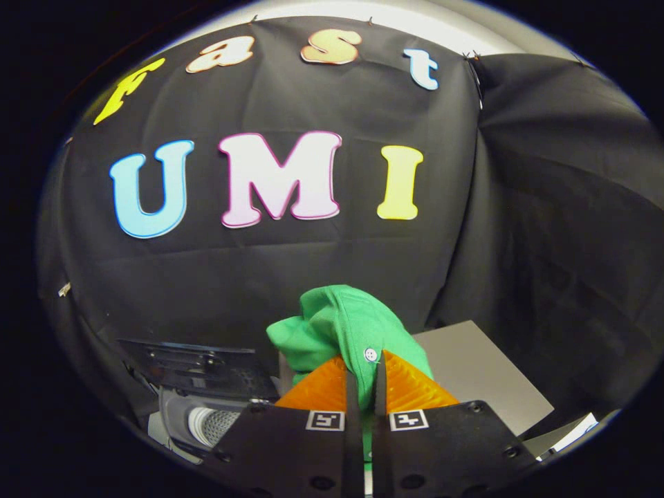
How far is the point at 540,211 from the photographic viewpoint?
0.530m

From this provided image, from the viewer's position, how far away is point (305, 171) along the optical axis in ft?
2.098

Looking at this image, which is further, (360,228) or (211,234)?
(360,228)

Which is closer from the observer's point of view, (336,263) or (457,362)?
(457,362)

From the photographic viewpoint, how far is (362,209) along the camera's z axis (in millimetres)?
745

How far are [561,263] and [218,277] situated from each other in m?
1.158

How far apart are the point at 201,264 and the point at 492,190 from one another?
1.108 meters

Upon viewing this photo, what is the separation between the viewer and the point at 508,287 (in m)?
0.710

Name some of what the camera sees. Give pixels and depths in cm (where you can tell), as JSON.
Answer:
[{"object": "black cloth wall", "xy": [210, 277], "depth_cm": 65.5}, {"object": "flat grey panel", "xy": [481, 380], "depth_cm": 24.1}, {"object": "green garment", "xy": [342, 328]}, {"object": "perforated drum", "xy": [214, 425]}, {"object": "small white button", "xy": [371, 355], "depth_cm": 12.1}]

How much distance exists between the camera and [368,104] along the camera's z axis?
594 mm

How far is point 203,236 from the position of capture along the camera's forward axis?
1.986ft

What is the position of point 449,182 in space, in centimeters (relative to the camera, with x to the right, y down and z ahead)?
(45.4, -31.2, 77.3)

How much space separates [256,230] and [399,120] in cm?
63.2

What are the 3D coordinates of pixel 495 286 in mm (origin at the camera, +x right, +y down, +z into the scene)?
(692, 182, 773)

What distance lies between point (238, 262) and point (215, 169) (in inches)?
12.97

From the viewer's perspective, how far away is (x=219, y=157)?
1.761 ft

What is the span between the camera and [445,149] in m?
0.718

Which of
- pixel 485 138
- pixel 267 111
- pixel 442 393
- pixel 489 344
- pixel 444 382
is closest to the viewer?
pixel 442 393
